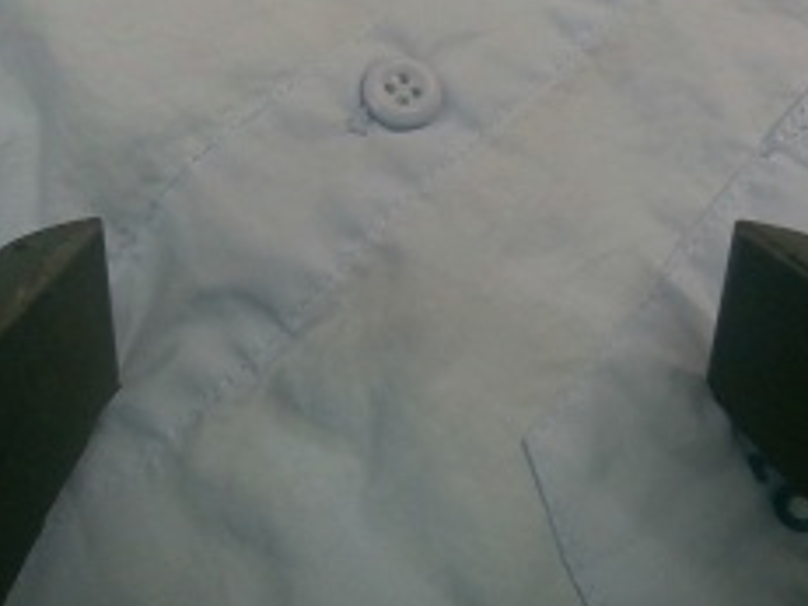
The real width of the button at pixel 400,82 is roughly 1.3 cm.
